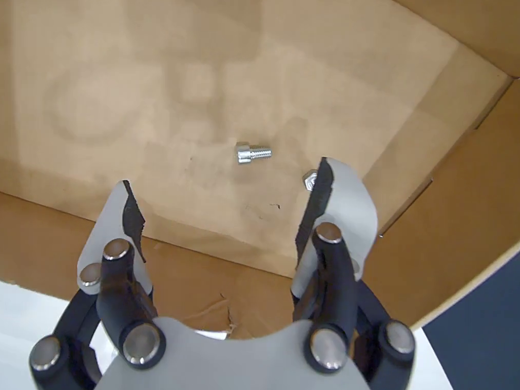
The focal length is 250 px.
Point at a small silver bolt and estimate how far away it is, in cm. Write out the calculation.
Pixel: (254, 155)
Edges: (236, 153), (271, 153)
Apparent size = 271 − 236 = 35 px
Physical size ≈ 2.2 cm
Depth = focal length × physical size / apparent size = 250 × 2.2 / 35 = 15.7 cm
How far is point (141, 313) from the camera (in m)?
0.066
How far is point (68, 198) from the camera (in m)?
0.183
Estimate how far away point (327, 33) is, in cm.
12.1
